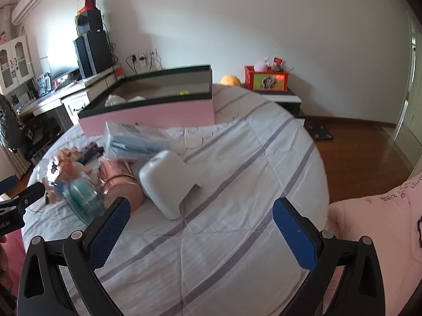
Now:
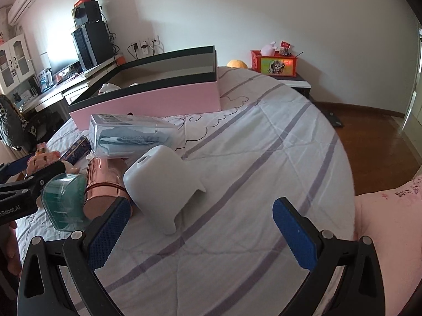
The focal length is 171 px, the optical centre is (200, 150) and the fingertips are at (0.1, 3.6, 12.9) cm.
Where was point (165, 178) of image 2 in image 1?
[172, 174]
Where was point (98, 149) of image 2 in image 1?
[109, 151]
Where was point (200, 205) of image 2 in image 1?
[197, 197]
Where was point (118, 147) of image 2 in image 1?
[125, 152]
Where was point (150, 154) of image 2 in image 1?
[159, 156]
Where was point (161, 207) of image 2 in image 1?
[167, 198]
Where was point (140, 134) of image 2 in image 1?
[144, 143]
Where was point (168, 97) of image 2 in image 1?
[169, 111]
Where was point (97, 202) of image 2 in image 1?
[114, 193]
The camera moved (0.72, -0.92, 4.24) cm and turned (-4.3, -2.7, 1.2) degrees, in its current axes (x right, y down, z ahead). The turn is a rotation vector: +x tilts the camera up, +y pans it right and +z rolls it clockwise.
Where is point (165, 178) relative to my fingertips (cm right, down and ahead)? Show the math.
Same point in image 1: (172, 174)
Lens distortion: small
Without the rotation = (172, 174) rotated by (4.3, 2.7, -1.2) degrees = (181, 161)
Parallax in y = 161 - 178 = -17 px
Pixels from centre = 161 - 150 = 11 px
Depth = (focal length * move down - pixels from centre * move ahead) / parallax = (171 * (-0.92) - 11 * 4.24) / (-17) = (-157.32 - 46.64) / (-17) = -203.96 / (-17) = 12.0 cm
Right of the camera = (x - centre x) * depth / focal length = (165 - 200) * 12.0 / 171 = -2.5 cm
Down from the camera = (y - centre y) * depth / focal length = (178 - 150) * 12.0 / 171 = 2.0 cm
From the fingertips = (right, down, depth) - fingertips = (-2.5, 2.0, 12.0) - (0.1, 3.6, 12.9) = (-2.6, -1.6, -0.9) cm
Between the fingers? maybe
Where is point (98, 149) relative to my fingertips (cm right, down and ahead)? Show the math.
Same point in image 1: (109, 151)
Lens distortion: too large to triangulate
Depth by eye ~ 14.1 cm
Right of the camera ~ -9.7 cm
Down from the camera ~ -0.2 cm
From the fingertips = (right, down, depth) - fingertips = (-9.7, -0.2, 14.1) - (0.1, 3.6, 12.9) = (-9.8, -3.8, 1.2) cm
Between the fingers? no
